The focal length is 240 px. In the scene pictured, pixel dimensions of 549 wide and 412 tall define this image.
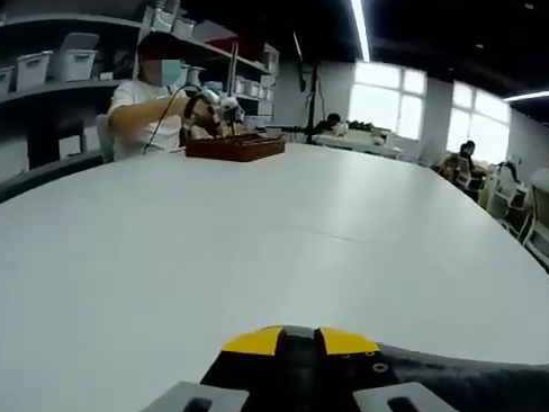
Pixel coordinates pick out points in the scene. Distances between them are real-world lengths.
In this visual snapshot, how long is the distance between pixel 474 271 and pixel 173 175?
1.939 feet

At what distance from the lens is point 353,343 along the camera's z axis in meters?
0.083

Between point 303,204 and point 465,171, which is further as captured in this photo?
point 465,171

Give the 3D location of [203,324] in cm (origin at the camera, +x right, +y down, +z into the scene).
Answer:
(-5.0, 7.8, 14.1)

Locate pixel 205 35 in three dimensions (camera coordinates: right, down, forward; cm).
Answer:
(-115.1, -268.7, 293.2)

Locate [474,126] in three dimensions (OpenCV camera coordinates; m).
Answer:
(4.480, -1.970, 3.807)

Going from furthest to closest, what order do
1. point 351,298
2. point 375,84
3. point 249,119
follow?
1. point 375,84
2. point 249,119
3. point 351,298

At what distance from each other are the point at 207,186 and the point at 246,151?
28.7 centimetres

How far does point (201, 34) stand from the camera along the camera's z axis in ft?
9.417

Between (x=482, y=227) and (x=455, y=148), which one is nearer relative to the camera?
(x=482, y=227)

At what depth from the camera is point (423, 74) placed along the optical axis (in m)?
4.042

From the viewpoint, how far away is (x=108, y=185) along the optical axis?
43.1cm

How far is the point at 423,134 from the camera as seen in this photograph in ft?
14.539

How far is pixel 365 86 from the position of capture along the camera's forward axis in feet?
15.318

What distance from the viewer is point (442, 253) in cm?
25.0

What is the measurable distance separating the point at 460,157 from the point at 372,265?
4.760 meters

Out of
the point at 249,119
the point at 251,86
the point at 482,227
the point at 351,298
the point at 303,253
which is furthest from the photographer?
the point at 249,119

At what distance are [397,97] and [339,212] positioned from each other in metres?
5.465

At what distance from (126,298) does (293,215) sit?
9.42 inches

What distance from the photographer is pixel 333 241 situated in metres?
0.267

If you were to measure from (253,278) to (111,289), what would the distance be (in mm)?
126

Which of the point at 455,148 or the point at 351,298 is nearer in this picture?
the point at 351,298

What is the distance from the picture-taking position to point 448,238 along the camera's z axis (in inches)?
11.74
